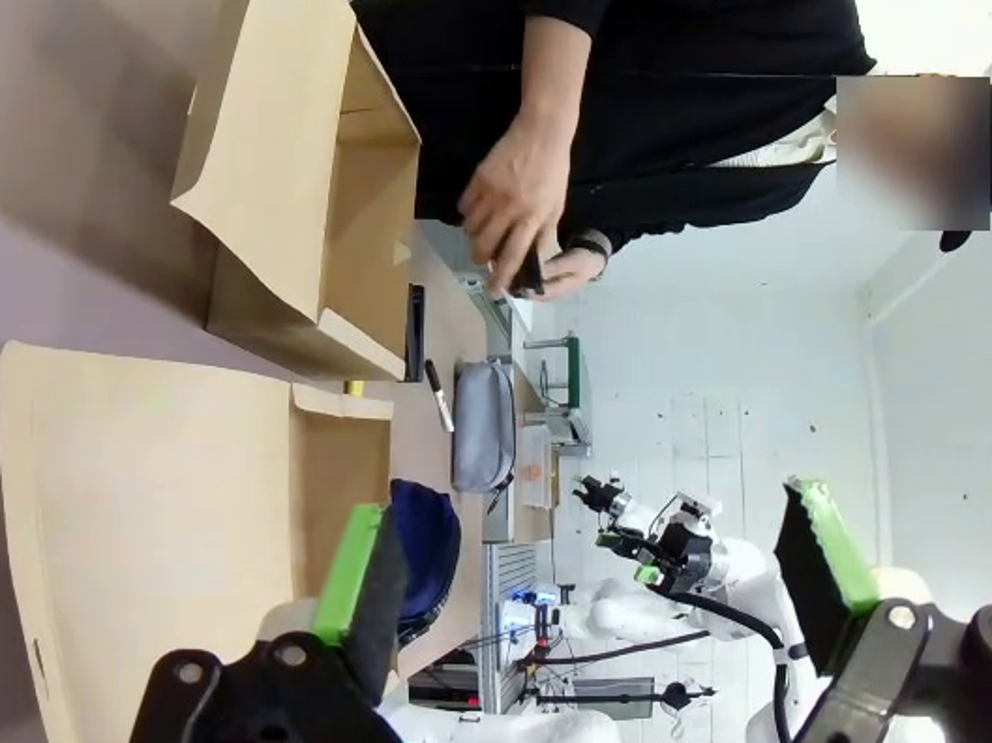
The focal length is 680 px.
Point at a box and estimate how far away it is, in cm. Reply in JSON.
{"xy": [299, 156], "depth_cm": 36.7}
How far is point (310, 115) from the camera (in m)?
0.38
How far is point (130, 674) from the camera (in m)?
0.21
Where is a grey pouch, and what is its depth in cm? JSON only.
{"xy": [486, 413], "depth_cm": 111.1}
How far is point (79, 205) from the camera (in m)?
0.30
